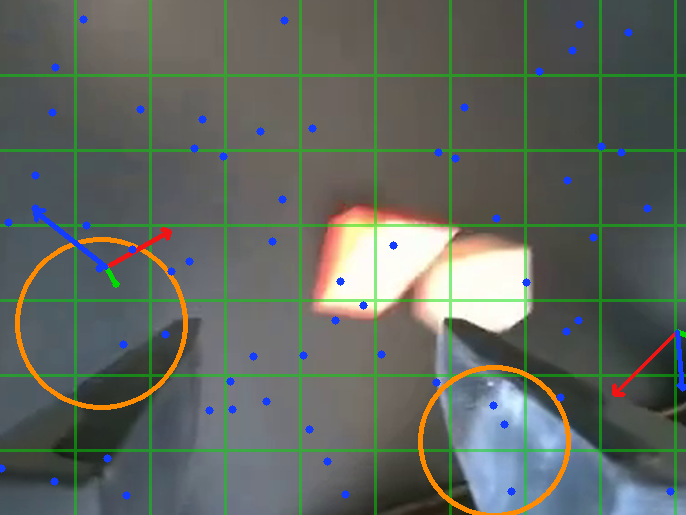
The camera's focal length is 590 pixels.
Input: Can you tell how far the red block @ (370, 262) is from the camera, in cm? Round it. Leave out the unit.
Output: 24
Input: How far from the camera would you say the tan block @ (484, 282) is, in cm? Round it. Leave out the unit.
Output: 24
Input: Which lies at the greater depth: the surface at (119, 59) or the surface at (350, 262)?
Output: surface at (350, 262)
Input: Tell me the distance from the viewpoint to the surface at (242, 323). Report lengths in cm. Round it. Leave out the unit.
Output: 24
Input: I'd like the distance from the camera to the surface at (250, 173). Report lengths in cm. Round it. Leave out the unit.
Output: 23
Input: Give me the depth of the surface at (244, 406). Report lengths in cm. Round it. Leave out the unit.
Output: 25
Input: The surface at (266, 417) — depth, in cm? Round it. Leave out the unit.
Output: 26
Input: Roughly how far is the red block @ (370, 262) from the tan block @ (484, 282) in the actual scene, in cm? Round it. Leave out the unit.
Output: 5
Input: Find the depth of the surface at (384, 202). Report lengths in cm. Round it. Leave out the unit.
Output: 25
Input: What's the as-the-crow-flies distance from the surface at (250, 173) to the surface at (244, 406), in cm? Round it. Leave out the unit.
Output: 10
